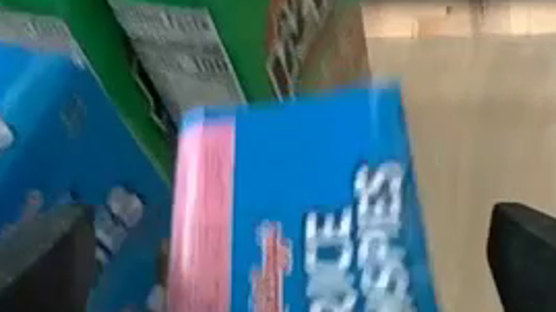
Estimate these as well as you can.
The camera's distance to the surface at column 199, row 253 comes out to 4 inches.
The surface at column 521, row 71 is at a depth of 10 inches.
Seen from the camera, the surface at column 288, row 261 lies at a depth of 4 inches.
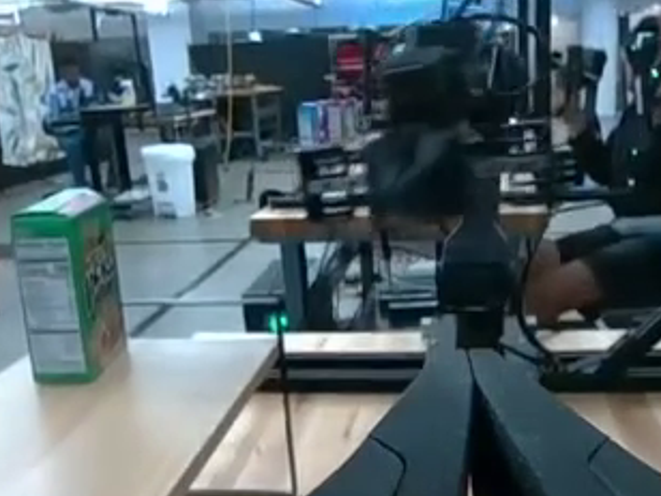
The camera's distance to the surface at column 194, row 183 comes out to 229 inches.
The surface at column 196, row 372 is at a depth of 20 inches.
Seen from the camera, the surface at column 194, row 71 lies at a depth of 216 inches.
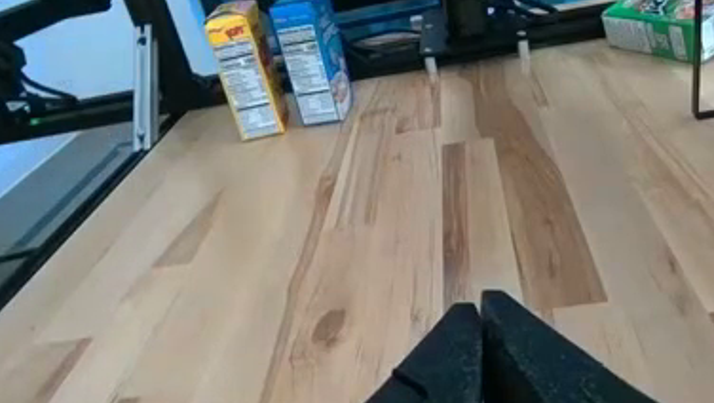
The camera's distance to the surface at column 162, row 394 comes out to 13 inches.
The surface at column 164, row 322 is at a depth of 16 inches.
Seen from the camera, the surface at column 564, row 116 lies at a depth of 21 inches.
